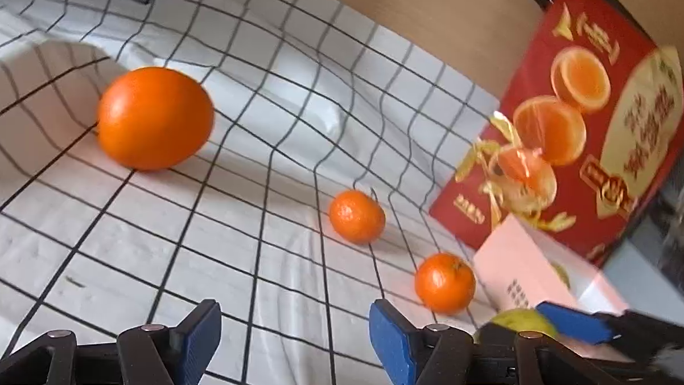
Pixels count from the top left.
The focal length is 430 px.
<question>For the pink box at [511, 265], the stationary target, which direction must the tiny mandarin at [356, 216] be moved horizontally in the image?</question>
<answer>right</answer>
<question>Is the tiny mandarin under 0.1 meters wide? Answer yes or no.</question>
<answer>yes</answer>
